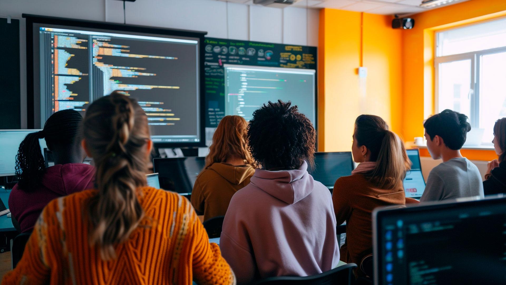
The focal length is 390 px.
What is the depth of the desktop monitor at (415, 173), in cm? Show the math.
Edge pixels: (414, 149), (414, 198)
Real span ≈ 39.9 cm
Span in pixels = 198 − 149 = 49 px
Depth = focal length × real span / span in pixels = 390 × 39.9 / 49 = 317.6 cm
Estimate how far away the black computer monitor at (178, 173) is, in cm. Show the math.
Edge pixels: (153, 165), (204, 165)
Real span ≈ 35.2 cm
Span in pixels = 204 − 153 = 51 px
Depth = focal length × real span / span in pixels = 390 × 35.2 / 51 = 269.2 cm
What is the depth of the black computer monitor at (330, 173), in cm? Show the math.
Edge pixels: (311, 171), (351, 171)
Real span ≈ 30.9 cm
Span in pixels = 351 − 311 = 40 px
Depth = focal length × real span / span in pixels = 390 × 30.9 / 40 = 301.3 cm
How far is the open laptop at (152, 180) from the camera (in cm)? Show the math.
Edge pixels: (157, 172), (157, 188)
Real span ≈ 9.7 cm
Span in pixels = 188 − 172 = 16 px
Depth = focal length × real span / span in pixels = 390 × 9.7 / 16 = 236.4 cm
